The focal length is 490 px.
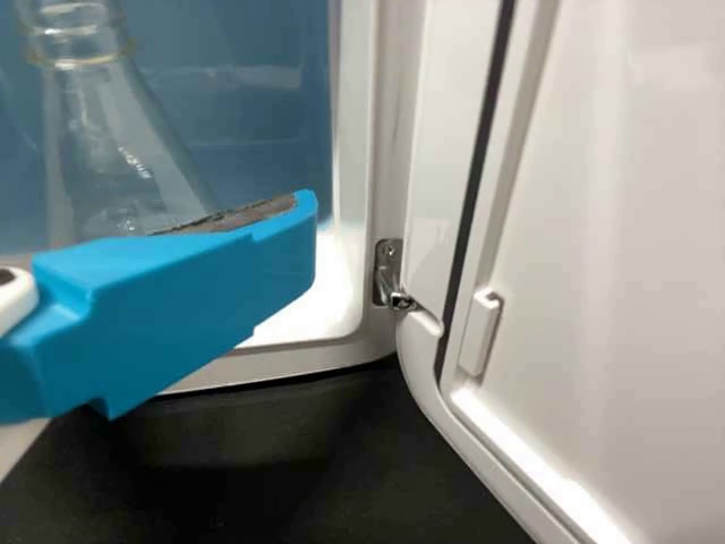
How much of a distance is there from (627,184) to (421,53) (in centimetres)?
7.3

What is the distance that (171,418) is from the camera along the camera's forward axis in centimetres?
22.5

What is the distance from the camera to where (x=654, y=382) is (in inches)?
4.93

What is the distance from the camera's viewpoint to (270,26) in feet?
1.079

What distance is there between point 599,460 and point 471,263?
0.070m

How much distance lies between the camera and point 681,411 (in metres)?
0.122

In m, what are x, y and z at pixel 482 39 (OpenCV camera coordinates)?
(0.032, -0.061, 0.130)

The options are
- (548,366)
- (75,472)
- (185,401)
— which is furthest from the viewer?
(185,401)

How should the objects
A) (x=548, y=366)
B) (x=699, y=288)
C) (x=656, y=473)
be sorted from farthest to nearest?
(x=548, y=366) > (x=656, y=473) > (x=699, y=288)

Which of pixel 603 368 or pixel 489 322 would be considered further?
pixel 489 322

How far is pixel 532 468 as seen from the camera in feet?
0.559

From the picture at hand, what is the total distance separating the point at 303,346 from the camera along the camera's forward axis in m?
0.228

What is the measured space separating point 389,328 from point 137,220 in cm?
12.5

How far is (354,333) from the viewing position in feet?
0.751

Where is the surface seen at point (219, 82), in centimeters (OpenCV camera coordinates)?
(-9.6, -13.2, 34.4)

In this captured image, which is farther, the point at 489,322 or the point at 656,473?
the point at 489,322

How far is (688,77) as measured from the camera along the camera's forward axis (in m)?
0.097

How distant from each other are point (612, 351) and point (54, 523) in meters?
0.204

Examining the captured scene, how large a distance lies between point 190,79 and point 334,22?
163mm

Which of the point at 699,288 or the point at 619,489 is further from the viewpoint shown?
the point at 619,489

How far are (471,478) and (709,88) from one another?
0.166 metres

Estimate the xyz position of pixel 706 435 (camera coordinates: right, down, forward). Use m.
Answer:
(0.082, 0.039, 0.118)

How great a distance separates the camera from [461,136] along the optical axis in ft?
0.481
